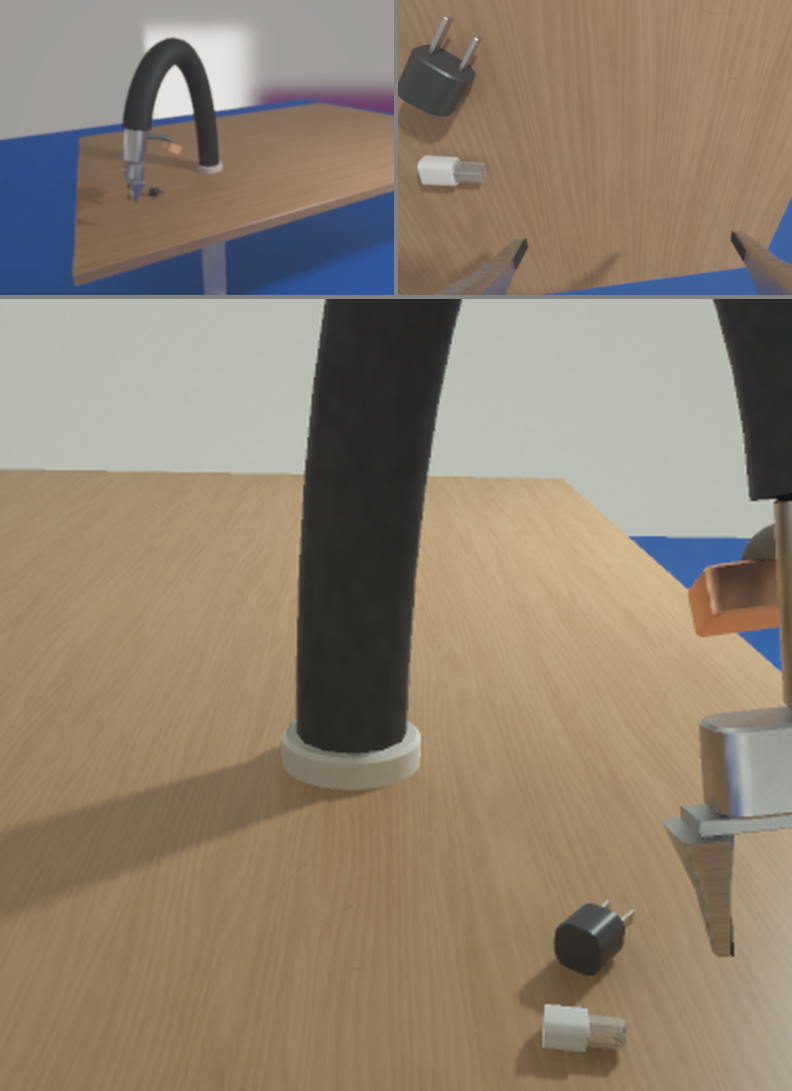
Query: From the camera, how far is the plug at (449, 171)? [millimeters] Format: JSON
Result: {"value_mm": 151}
Query: how far left or right do the fingers have to go to be in line with the plug at (449, 171)
[millimeters] Format: JSON Use signs: + is right.
Result: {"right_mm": -106}
Query: Is moving up or moving down in the wrist cam view what aims the gripper at the plug at (449, 171)? Format: JSON
Result: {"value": "up"}
